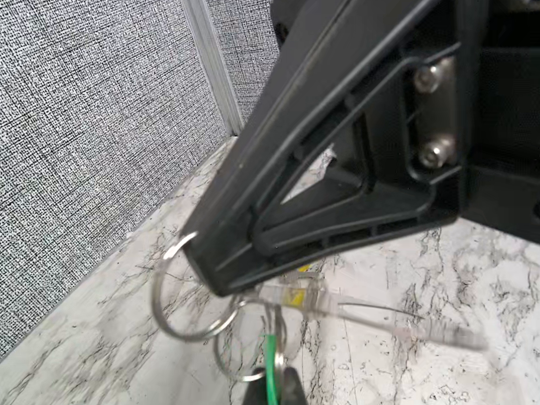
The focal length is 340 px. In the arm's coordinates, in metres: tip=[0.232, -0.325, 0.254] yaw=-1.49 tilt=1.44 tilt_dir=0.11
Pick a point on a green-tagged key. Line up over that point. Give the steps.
Green-tagged key: pixel (271, 356)
Where the gripper would land: (269, 390)
Gap right in the image ≈ 0.003 m
Gap up in the image ≈ 0.004 m
Image right, in the arm's axes = (cos(yaw), sin(yaw)) = (cos(-1.49), sin(-1.49)) = (0.081, -0.997)
Image up, in the arm's axes = (-sin(yaw), cos(yaw)) = (0.997, 0.081)
Move = gap right * image right + gap up * image up = 0.003 * (0.081, -0.997) + 0.004 * (0.997, 0.081) = (0.004, -0.003) m
Target = tip + move = (0.232, -0.325) + (0.004, -0.003) = (0.236, -0.328) m
Distance to move = sqrt(0.004^2 + (-0.003)^2) = 0.005 m
Lined up already (within 0.02 m)? 0.005 < 0.02, so yes
